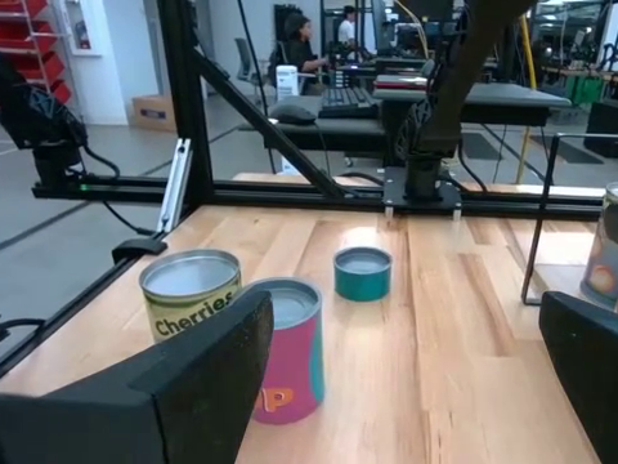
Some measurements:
Q1. If objects were handed over in order from the top of the image to the bottom, which of the teal can seen at (361, 273) or the pink can seen at (282, 347) would be handed over first?
A1. The teal can.

Q2. Relative to the teal can seen at (361, 273), does the pink can seen at (282, 347) belong to the foreground or the background of the shot?
A2. The foreground.

